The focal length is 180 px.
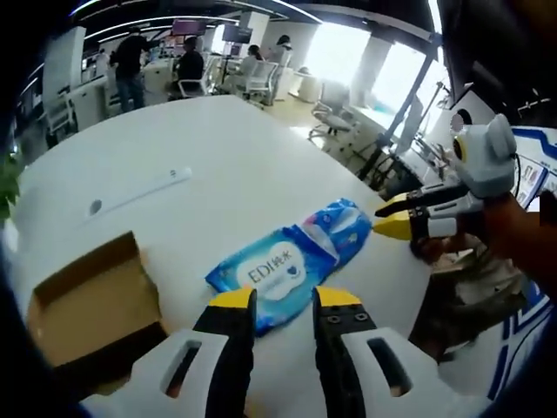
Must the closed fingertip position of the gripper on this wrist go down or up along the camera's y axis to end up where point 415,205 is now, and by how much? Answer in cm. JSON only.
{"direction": "up", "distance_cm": 5.2}

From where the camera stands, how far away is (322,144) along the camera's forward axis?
256.9 cm

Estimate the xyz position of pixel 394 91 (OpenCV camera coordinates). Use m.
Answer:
(2.421, -2.549, 2.920)

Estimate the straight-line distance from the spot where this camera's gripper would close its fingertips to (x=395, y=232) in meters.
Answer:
0.13

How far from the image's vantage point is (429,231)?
0.449ft

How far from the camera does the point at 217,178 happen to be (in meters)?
0.39

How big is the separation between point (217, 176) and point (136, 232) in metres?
0.22

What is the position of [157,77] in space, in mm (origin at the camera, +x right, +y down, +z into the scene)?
(-1800, -1821, 1610)

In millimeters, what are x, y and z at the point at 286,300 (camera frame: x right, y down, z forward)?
(2, 124, 225)

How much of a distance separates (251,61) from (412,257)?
2933 mm

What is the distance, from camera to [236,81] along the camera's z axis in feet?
7.58

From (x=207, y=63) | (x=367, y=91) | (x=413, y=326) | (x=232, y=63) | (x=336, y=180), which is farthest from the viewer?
(x=367, y=91)

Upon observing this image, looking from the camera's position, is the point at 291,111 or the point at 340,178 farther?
the point at 291,111

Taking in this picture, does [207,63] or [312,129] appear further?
[312,129]

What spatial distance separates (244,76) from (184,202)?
9.005 ft

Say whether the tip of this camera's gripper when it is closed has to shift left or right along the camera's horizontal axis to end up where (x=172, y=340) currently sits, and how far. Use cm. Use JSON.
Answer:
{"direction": "left", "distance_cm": 4.0}

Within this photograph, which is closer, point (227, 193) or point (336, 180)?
point (227, 193)

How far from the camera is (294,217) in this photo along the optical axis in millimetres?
376

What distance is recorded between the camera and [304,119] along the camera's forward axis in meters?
3.09

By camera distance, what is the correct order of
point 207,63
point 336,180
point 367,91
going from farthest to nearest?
point 367,91, point 207,63, point 336,180

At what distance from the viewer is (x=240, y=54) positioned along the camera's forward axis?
2451 millimetres

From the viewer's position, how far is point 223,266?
227mm

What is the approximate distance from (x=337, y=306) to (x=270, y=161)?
1.462 feet

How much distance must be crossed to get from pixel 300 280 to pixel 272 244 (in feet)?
0.23

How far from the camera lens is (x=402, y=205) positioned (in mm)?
194

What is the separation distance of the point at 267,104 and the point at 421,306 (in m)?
3.64

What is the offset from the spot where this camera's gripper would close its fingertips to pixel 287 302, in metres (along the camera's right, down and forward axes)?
(0.006, 0.077, 0.099)
